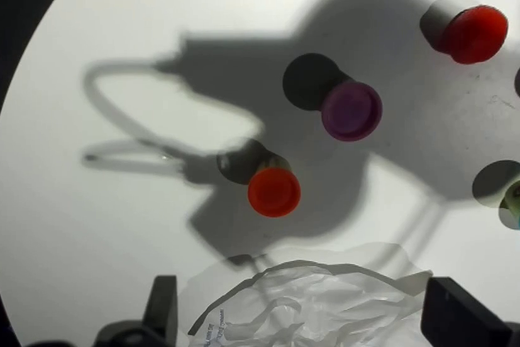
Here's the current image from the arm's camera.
Query: Pick the nearer of the white plastic bag and the lid @ (273, 192).
Result: The lid.
Query: The lid @ (273, 192) — how wide is it in reality, in cm? Roughly is fine.
Result: Around 5 centimeters.
